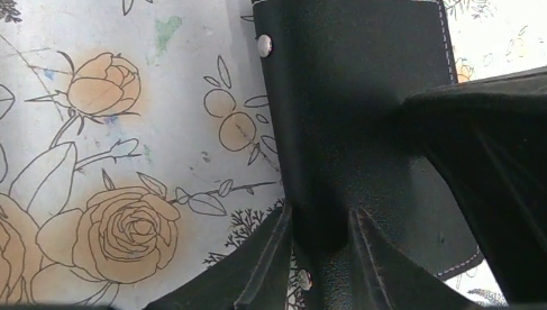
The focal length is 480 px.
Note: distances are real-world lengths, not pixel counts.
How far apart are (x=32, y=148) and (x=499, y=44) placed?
0.189 metres

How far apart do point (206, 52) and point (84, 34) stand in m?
0.033

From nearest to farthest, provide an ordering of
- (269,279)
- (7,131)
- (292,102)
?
(269,279) → (7,131) → (292,102)

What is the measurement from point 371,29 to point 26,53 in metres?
0.101

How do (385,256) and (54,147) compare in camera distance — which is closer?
(385,256)

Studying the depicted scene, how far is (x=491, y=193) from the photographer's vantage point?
12.2 centimetres

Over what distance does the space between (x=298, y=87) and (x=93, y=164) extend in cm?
6.1

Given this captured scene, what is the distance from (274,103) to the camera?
0.149m

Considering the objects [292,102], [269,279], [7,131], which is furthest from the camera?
[292,102]

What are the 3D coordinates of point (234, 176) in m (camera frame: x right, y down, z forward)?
(-0.011, 0.007, 0.148)

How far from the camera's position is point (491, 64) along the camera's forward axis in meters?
0.207

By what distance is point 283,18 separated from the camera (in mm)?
146

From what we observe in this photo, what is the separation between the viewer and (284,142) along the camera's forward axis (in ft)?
0.491

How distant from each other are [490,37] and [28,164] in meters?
0.186

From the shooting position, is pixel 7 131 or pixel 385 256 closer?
pixel 385 256

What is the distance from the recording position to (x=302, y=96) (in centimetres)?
14.8

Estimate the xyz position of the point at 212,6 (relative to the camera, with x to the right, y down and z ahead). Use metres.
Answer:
(-0.018, -0.045, 0.148)

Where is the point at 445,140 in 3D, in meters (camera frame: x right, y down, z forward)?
(0.051, -0.004, 0.137)

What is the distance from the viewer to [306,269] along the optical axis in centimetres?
15.2

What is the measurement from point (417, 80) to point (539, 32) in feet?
0.342

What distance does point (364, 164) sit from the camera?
157 millimetres

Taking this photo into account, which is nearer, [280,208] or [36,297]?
[36,297]

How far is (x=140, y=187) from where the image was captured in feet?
0.446
